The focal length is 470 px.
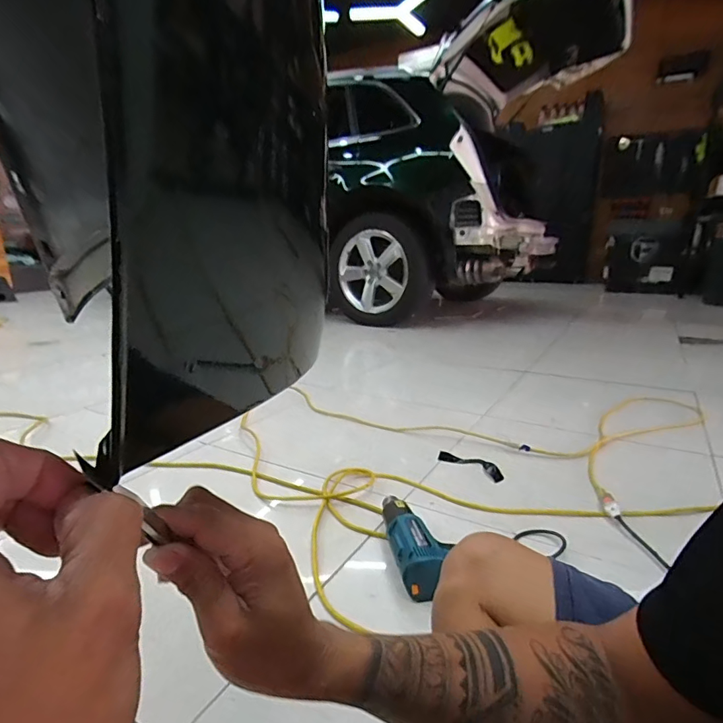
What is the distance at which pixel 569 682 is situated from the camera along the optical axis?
0.886ft

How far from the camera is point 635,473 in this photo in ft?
3.702

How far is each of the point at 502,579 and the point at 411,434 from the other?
0.894 meters

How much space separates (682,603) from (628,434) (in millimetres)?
1167

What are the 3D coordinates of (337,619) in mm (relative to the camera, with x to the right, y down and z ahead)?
(-35, 378, 654)

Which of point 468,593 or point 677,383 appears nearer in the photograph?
point 468,593

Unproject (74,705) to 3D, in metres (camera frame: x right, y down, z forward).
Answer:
(-0.068, 0.081, 0.104)

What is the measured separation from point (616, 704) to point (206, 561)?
258mm

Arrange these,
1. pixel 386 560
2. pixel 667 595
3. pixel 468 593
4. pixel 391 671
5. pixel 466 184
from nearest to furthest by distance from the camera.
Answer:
1. pixel 391 671
2. pixel 667 595
3. pixel 468 593
4. pixel 386 560
5. pixel 466 184

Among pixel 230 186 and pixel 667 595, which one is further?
pixel 230 186

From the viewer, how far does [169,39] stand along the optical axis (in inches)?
14.42

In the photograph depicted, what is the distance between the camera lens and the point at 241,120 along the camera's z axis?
429mm

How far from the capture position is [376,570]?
2.440ft

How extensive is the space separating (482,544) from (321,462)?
0.902 m

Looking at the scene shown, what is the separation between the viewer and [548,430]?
4.522 ft

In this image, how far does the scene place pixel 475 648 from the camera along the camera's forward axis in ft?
0.918

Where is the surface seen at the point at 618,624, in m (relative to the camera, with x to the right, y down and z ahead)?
(0.173, 0.178, 0.301)

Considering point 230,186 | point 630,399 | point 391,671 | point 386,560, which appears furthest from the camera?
point 630,399

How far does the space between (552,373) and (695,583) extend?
182.5cm

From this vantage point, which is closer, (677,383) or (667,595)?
(667,595)

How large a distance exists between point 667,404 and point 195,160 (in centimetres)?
172.3

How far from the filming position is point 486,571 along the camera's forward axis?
46.6 cm

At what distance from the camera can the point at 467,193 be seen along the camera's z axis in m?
2.728
